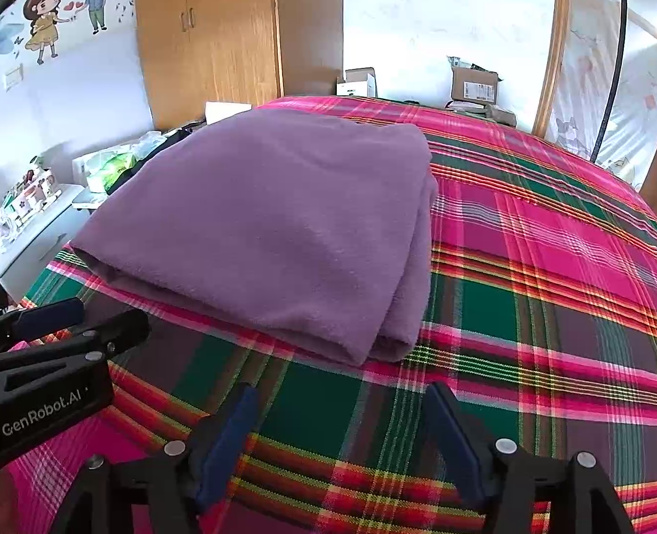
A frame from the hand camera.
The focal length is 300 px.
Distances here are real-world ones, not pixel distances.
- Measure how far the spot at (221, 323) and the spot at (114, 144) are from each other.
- 153.0 cm.
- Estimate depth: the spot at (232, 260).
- 13.2 cm.
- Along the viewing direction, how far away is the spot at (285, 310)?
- 10.9 cm.
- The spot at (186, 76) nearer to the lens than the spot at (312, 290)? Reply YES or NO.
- NO.
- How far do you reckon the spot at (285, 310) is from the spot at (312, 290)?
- 1.3 cm.
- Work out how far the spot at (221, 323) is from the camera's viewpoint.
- 14.7 cm.
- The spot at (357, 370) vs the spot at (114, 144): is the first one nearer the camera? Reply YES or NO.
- YES.
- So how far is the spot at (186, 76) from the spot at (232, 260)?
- 134.4 cm.
